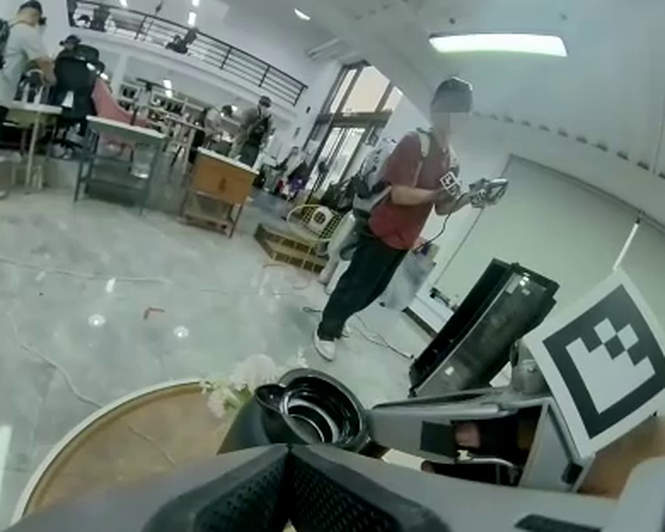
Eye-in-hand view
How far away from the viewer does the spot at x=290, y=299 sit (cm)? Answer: 196.7 cm
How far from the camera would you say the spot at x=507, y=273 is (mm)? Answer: 1381 mm
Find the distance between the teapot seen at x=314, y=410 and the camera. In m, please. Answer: 0.230 m
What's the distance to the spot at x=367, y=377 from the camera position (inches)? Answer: 59.7 in
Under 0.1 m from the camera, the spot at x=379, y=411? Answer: nope
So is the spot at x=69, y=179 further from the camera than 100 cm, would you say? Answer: yep
